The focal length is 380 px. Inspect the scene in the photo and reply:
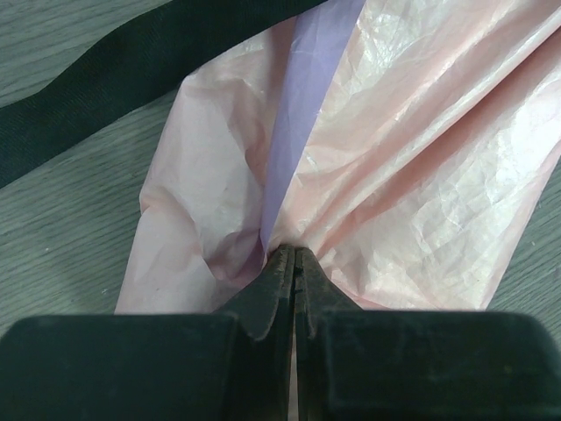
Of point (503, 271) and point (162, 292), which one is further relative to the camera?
point (503, 271)

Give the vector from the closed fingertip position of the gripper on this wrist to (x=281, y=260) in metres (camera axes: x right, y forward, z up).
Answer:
(-0.004, -0.023, 0.002)

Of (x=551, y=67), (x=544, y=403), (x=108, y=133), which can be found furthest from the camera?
(x=108, y=133)

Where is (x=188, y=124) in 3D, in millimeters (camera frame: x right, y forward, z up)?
(-28, 118, 26)

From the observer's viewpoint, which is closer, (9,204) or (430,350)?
(430,350)

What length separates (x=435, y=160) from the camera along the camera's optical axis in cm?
12.6

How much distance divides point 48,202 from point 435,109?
0.436ft

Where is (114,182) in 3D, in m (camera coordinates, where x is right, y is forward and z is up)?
(-0.058, 0.136, 0.010)

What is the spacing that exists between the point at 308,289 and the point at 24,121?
0.357 feet

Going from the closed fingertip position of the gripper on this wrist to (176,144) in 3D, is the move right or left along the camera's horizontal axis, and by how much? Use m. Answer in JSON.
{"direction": "left", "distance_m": 0.036}

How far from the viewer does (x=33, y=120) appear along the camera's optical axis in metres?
0.129

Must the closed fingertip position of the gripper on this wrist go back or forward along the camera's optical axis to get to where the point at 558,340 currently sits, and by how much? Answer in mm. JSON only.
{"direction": "forward", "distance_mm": 40}

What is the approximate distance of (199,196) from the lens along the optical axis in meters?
0.116

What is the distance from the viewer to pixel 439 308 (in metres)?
0.138

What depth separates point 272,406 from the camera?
2.54 inches

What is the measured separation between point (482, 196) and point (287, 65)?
0.078 m

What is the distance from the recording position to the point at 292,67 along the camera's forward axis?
0.114m

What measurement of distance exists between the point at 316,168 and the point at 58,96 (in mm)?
90

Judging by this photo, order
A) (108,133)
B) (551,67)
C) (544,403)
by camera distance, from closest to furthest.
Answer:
(544,403), (551,67), (108,133)

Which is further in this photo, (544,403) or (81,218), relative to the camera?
(81,218)

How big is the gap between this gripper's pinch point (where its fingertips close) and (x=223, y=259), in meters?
0.038

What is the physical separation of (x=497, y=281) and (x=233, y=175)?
0.104 m

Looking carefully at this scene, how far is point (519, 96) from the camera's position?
117 millimetres

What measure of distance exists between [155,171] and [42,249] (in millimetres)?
50

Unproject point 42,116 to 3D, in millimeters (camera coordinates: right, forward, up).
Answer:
(-79, 129, 31)

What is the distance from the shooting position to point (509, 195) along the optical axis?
0.125 m

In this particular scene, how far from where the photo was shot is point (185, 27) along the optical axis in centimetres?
13.2
